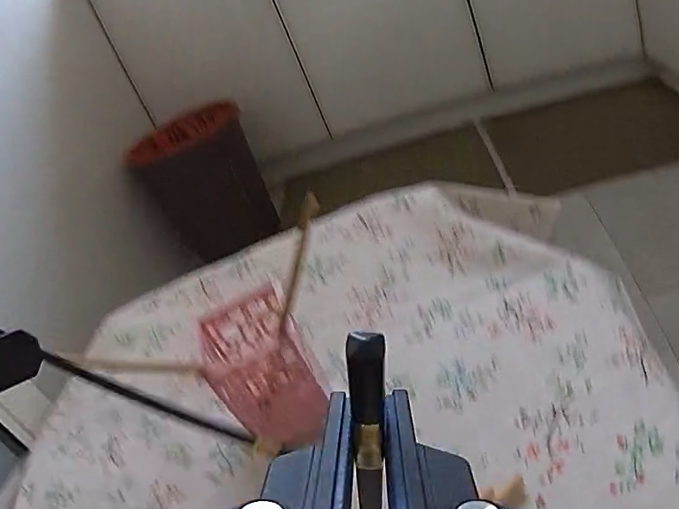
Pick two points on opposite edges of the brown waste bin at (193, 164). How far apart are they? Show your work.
Actual span ~ 22.7 cm
Edge pixels: (160, 207), (256, 161)
Span in pixels = sqrt((256 - 160)**2 + (207 - 161)**2) = 106 px
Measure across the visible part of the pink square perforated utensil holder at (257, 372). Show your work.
Actual span ~ 6.9 cm
Edge pixels: (217, 396), (306, 353)
Span in pixels = sqrt((306 - 217)**2 + (396 - 353)**2) = 99 px
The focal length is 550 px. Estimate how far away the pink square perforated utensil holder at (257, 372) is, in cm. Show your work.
Distance from the camera = focal length * actual span / span in pixels = 550 * 6.9 / 99 = 38.3 cm
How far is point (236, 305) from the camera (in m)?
0.419
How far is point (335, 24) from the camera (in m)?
1.117
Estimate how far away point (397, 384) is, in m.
0.435
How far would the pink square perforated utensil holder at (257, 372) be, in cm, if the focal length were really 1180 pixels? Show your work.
Distance from the camera = focal length * actual span / span in pixels = 1180 * 6.9 / 99 = 82.2 cm
